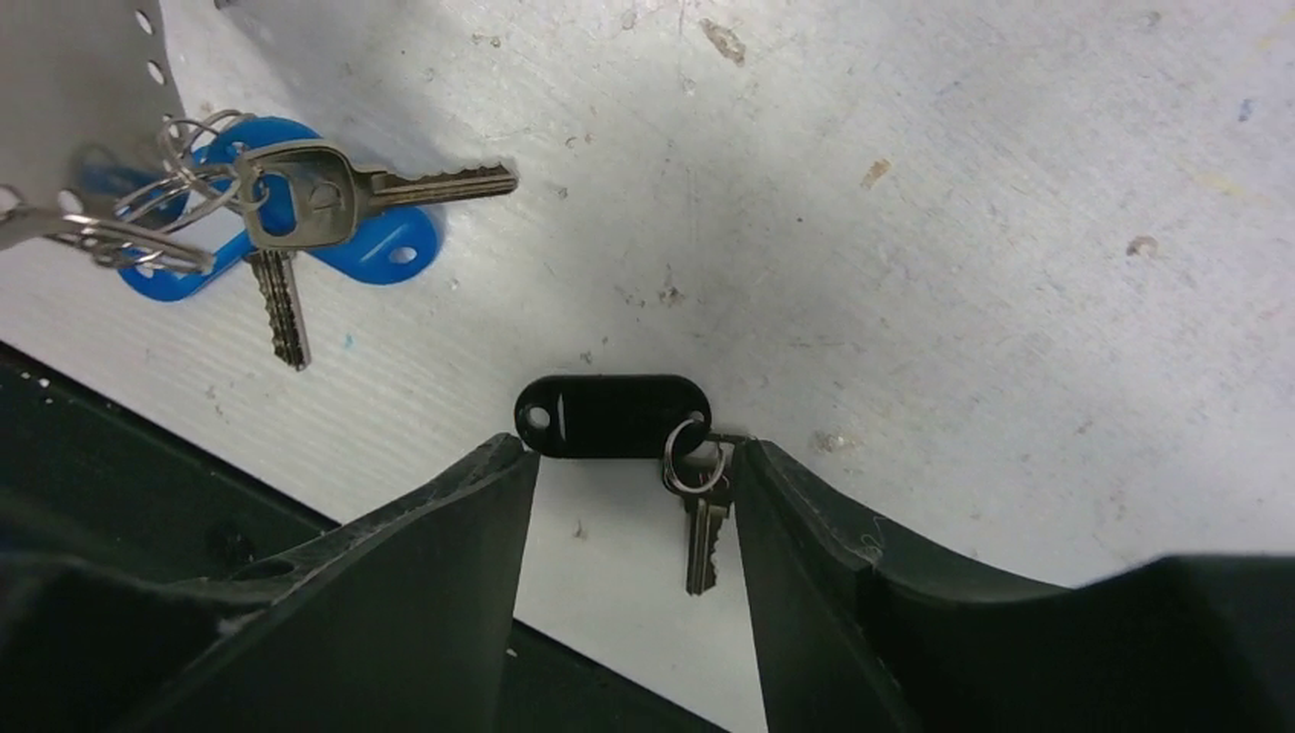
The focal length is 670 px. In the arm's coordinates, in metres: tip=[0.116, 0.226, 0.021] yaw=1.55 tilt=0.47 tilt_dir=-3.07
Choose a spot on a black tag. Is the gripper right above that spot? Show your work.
Black tag: pixel (587, 416)
Where the gripper would land: (632, 418)
Error right in the image ≈ -0.011 m
Error up in the image ≈ 0.000 m
Image right, in the arm's axes = (cos(yaw), sin(yaw)) = (cos(1.55), sin(1.55)) = (0.021, 1.000)
Image up, in the arm's axes = (-sin(yaw), cos(yaw)) = (-1.000, 0.021)
Move = error right × image right + error up × image up = -0.011 × (0.021, 1.000) + 0.000 × (-1.000, 0.021) = (0.000, -0.011) m
Goal = tip + move = (0.116, 0.226) + (0.000, -0.011) = (0.116, 0.215) m
Distance to move = √(0.000² + (-0.011)²) = 0.011 m
Lined up (within 0.02 m)? 0.011 < 0.02, so yes
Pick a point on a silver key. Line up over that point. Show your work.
Silver key: pixel (344, 194)
Where the gripper would land: (632, 418)
Error right in the image ≈ -0.055 m
Error up in the image ≈ 0.055 m
Image right, in the arm's axes = (cos(yaw), sin(yaw)) = (cos(1.55), sin(1.55)) = (0.021, 1.000)
Image up, in the arm's axes = (-sin(yaw), cos(yaw)) = (-1.000, 0.021)
Move = error right × image right + error up × image up = -0.055 × (0.021, 1.000) + 0.055 × (-1.000, 0.021) = (-0.056, -0.054) m
Goal = tip + move = (0.116, 0.226) + (-0.056, -0.054) = (0.060, 0.172) m
Distance to move = √((-0.056)² + (-0.054)²) = 0.078 m
Lined up before the move (within 0.02 m)? 0.078 ≥ 0.02, so no
